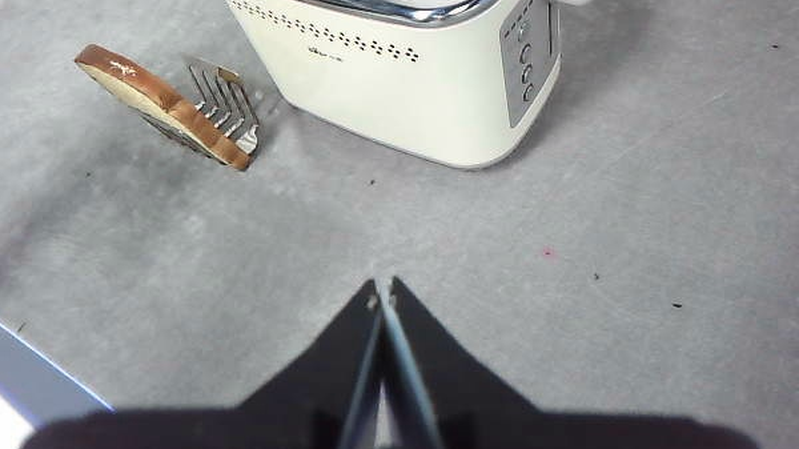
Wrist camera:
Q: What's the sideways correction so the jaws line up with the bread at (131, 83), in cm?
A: 19.1 centimeters to the left.
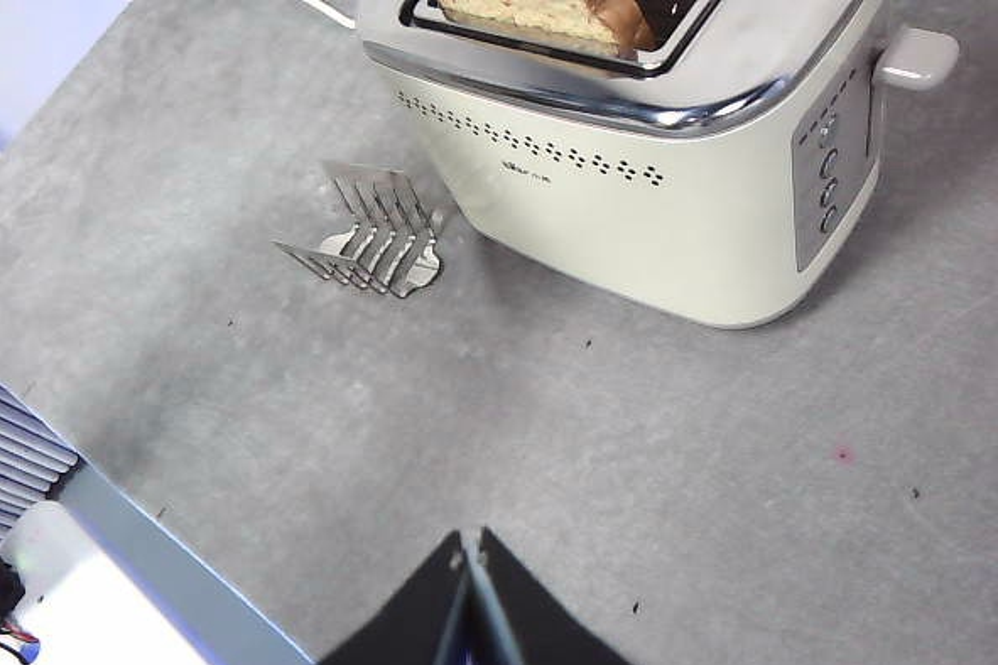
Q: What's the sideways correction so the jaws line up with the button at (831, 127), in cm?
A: 15.5 centimeters to the right.
